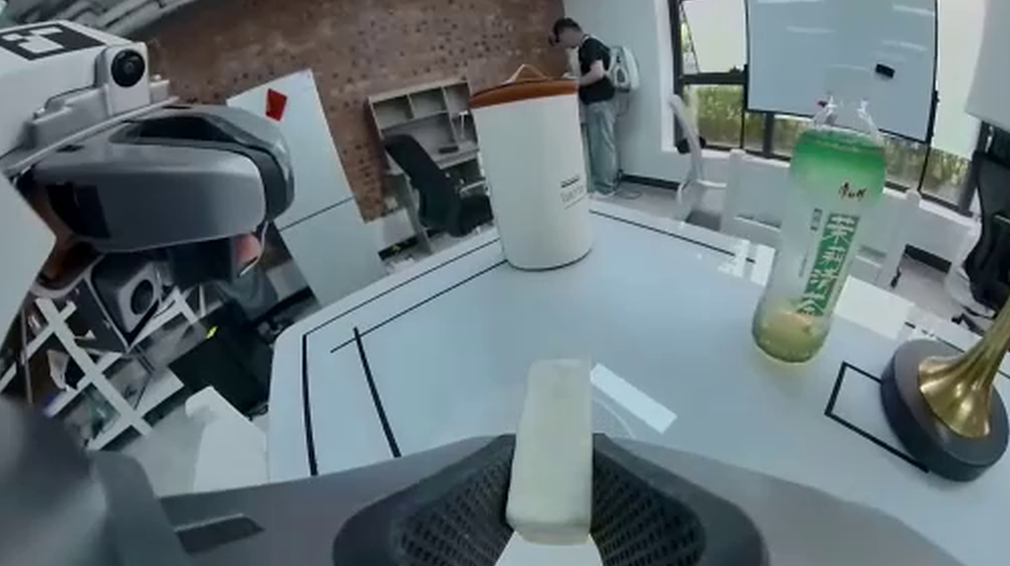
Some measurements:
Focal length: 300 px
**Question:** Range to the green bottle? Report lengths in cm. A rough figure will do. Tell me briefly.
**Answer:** Maybe 16 centimetres.

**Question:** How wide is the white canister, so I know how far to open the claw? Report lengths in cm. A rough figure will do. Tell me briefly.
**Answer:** Looks like 11 centimetres.

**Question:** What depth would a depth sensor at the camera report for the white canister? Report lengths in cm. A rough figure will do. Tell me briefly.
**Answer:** Around 30 centimetres.

